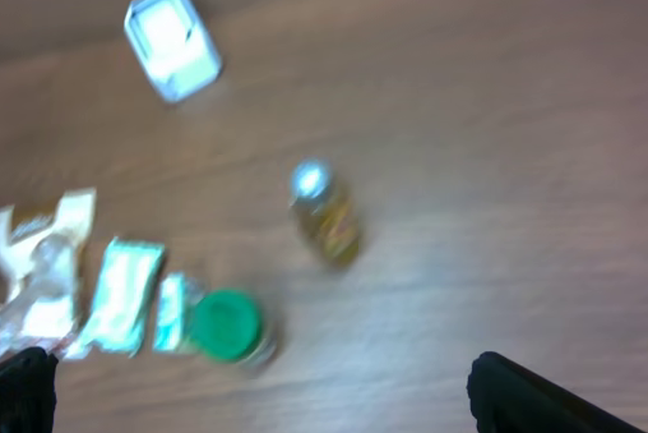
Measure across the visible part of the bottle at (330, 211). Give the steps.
Actual size ~ 4.9 cm
Edge pixels: (299, 223), (352, 203)
Size in the image = sqrt((352 - 299)**2 + (223 - 203)**2) = 57 px
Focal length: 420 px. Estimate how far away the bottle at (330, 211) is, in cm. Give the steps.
Distance from the camera = focal length * actual size / size in the image = 420 * 4.9 / 57 = 36.1 cm
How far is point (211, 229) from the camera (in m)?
0.517
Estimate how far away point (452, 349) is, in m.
0.392
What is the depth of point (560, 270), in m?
0.390
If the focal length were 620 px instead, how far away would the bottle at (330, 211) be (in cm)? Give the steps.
Distance from the camera = focal length * actual size / size in the image = 620 * 4.9 / 57 = 53.3 cm
